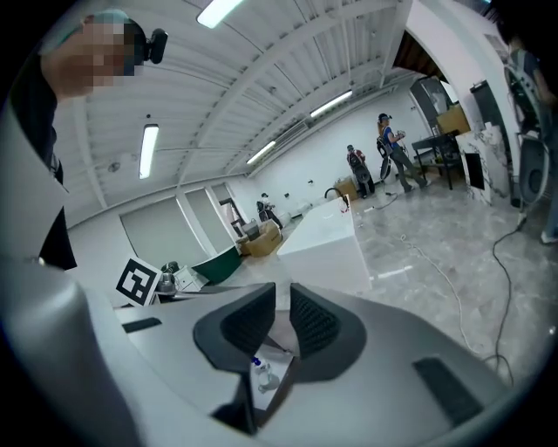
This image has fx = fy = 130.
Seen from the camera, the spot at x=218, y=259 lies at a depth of 107.9in.
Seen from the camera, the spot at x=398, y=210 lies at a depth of 72.8in.
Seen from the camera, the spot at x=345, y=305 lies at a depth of 2.5in.
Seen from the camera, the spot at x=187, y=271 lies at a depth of 93.9in.
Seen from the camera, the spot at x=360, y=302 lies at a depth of 2.5in.
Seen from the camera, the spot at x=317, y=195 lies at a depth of 174.3in.
